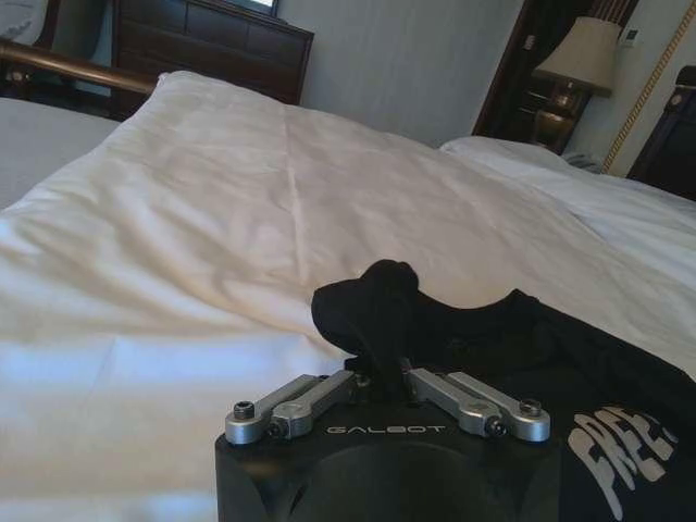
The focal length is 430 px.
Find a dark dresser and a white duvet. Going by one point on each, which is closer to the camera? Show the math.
Dark dresser: at (215, 38), depth ≈ 257.6 cm
White duvet: at (165, 261), depth ≈ 39.0 cm
Depths: 39.0 < 257.6
Answer: white duvet
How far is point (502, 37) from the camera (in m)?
3.35
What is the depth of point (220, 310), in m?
0.33
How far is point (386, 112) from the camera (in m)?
3.46
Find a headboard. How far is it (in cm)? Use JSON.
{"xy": [666, 163], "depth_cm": 194.2}
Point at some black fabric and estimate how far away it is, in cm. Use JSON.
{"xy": [518, 345], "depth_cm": 38.5}
